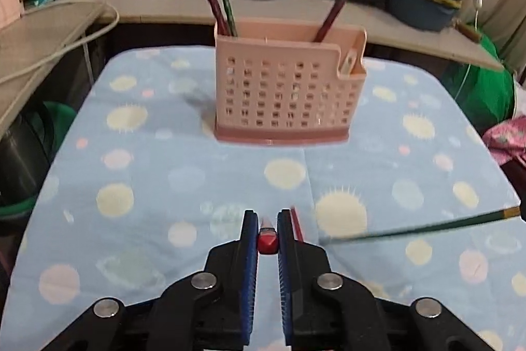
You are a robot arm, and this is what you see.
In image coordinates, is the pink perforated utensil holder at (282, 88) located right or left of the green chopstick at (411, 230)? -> Left
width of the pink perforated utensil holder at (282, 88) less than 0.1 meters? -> No
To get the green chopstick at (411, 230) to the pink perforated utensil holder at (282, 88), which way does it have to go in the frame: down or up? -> Up
